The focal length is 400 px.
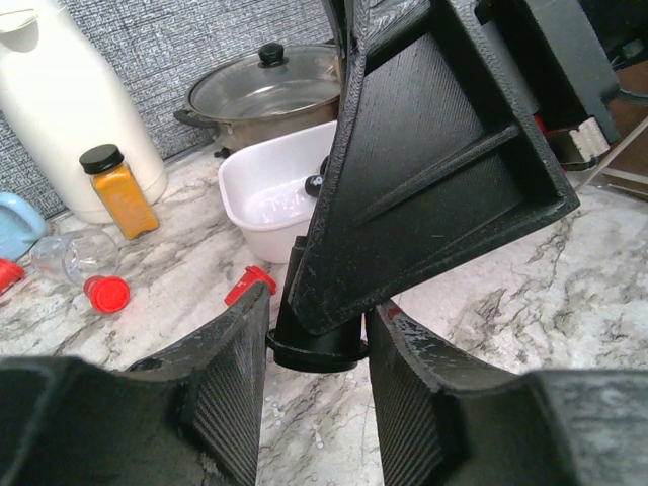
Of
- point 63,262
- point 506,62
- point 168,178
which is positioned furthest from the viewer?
point 168,178

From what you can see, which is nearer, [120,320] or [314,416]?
[314,416]

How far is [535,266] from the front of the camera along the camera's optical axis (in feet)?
1.199

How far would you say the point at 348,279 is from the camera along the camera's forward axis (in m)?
0.116

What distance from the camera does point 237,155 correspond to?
1.524 ft

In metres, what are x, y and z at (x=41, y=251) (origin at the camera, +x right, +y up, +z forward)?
(-0.302, -0.008, 0.420)

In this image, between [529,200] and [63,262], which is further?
[63,262]

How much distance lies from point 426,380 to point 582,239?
395mm

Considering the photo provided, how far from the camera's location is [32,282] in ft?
1.475

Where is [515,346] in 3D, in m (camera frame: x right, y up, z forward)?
(0.152, -0.081, 0.312)

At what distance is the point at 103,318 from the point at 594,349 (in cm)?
43.9

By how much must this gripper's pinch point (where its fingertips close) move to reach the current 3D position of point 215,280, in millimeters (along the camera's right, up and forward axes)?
(-106, -20, 261)

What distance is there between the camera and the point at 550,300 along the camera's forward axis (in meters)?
0.338

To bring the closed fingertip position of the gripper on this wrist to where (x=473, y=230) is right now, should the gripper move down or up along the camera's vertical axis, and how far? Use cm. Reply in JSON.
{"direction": "up", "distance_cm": 2.2}

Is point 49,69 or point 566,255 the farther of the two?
point 49,69

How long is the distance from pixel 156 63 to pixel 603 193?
2.056ft

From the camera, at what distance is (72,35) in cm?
41.3

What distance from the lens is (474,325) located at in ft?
1.084

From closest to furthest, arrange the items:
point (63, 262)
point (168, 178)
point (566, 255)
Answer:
1. point (566, 255)
2. point (63, 262)
3. point (168, 178)

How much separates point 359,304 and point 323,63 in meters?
0.580

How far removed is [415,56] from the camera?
10.1 centimetres

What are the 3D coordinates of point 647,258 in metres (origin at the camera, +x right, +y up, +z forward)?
(0.293, -0.013, 0.355)

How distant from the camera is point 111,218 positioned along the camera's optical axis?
0.504 meters

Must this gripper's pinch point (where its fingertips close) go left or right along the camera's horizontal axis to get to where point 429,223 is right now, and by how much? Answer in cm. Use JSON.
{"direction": "right", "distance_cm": 3.6}

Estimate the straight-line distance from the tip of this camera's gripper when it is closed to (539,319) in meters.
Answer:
0.259

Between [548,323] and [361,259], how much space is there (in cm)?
27.7

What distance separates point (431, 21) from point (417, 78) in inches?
0.52
